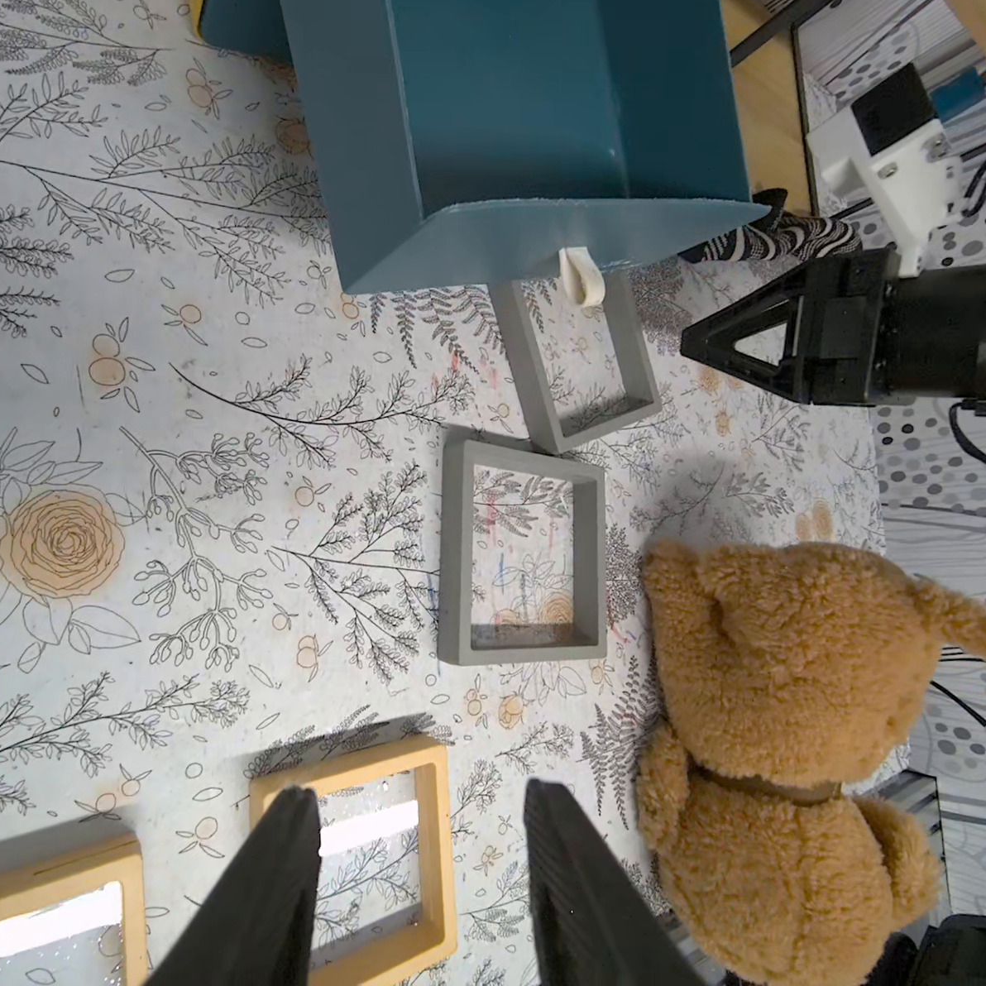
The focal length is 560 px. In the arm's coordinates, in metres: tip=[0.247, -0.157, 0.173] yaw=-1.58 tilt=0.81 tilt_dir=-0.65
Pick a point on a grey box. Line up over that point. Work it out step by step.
Grey box: at (461, 649)
Going straight down, the gripper lands at: (205, 672)
Error right in the image: about 0.122 m
Error up in the image: about 0.003 m
Image right, in the arm's axes = (cos(yaw), sin(yaw)) = (cos(-1.58), sin(-1.58)) = (-0.009, -1.000)
Image up, in the arm's axes = (-sin(yaw), cos(yaw)) = (1.000, -0.009)
Move = error right * image right + error up * image up = 0.122 * (-0.009, -1.000) + 0.003 * (1.000, -0.009) = (0.002, -0.122) m
Target = tip + move = (0.247, -0.157) + (0.002, -0.122) = (0.249, -0.279) m
Distance to move = sqrt(0.002^2 + (-0.122)^2) = 0.122 m
Lined up before the move (within 0.02 m)? 0.122 >= 0.02, so no
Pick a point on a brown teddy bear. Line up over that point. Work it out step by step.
Brown teddy bear: at (803, 636)
Going straight down, the gripper lands at: (205, 672)
Error right in the image: about 0.300 m
Error up in the image: about 0.006 m
Image right, in the arm's axes = (cos(yaw), sin(yaw)) = (cos(-1.58), sin(-1.58)) = (-0.009, -1.000)
Image up, in the arm's axes = (-sin(yaw), cos(yaw)) = (1.000, -0.009)
Move = error right * image right + error up * image up = 0.300 * (-0.009, -1.000) + 0.006 * (1.000, -0.009) = (0.003, -0.300) m
Target = tip + move = (0.247, -0.157) + (0.003, -0.300) = (0.250, -0.457) m
Distance to move = sqrt(0.003^2 + (-0.300)^2) = 0.300 m
Lined up before the move (within 0.02 m)? 0.300 >= 0.02, so no
